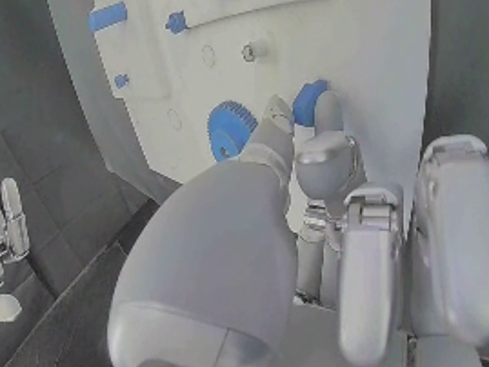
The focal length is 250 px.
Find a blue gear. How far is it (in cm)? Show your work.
Position in the image: (231, 126)
Edges: (213, 154), (242, 105)
Size in pixels = sqrt((242 - 213)**2 + (154 - 105)**2) = 57 px
True size ~ 4.5 cm
Distance = focal length * true size / size in pixels = 250 * 4.5 / 57 = 19.7 cm
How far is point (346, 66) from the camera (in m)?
0.138
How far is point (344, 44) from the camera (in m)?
0.132
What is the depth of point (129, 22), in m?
0.220
